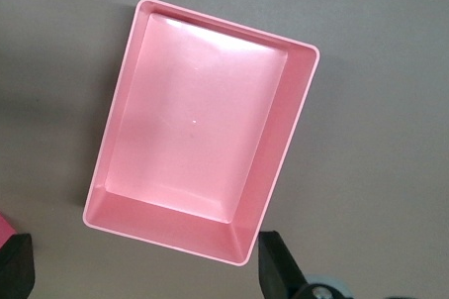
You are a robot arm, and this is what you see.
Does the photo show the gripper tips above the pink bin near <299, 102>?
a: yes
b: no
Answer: b
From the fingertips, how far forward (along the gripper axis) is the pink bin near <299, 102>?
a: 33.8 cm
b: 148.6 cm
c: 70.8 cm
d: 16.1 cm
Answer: a
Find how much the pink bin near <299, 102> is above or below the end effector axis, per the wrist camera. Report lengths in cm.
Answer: 1.6 cm up
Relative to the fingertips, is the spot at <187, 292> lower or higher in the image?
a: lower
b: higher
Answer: a
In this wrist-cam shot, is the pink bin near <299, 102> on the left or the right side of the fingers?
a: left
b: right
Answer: b
